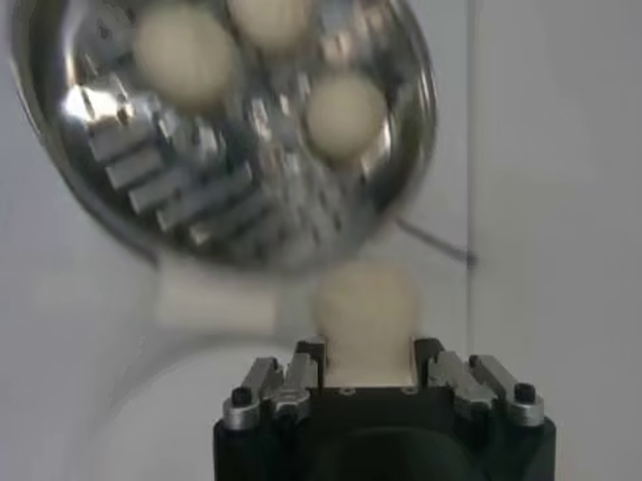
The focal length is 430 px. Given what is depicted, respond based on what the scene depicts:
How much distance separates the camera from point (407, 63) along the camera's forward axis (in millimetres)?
359

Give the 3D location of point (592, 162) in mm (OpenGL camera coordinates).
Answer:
(470, 134, -712)

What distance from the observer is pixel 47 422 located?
1.383ft

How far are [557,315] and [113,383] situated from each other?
2.000 feet

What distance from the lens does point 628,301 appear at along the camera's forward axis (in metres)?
0.693

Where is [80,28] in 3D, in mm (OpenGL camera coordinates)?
(-181, 160, -338)

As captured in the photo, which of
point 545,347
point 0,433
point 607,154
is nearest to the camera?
point 0,433

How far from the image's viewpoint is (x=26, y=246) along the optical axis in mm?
438

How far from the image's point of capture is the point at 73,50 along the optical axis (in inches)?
13.16

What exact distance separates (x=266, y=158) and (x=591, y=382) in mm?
618

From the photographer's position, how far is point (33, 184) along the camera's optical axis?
1.471 ft

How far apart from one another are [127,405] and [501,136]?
606 millimetres

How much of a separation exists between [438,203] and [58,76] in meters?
0.456

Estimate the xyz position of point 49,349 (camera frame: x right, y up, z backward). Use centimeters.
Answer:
(-26.4, -10.6, -43.1)

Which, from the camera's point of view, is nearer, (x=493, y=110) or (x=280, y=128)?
(x=280, y=128)

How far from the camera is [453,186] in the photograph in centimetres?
61.2

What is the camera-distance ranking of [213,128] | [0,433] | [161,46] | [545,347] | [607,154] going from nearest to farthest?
[161,46] < [213,128] < [0,433] < [545,347] < [607,154]

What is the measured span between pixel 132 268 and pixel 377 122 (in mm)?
296

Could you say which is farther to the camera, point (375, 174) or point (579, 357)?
point (579, 357)

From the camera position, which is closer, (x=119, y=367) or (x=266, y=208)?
(x=266, y=208)

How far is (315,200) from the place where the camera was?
382 mm

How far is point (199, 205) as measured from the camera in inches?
13.80

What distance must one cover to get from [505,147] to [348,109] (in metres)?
0.396
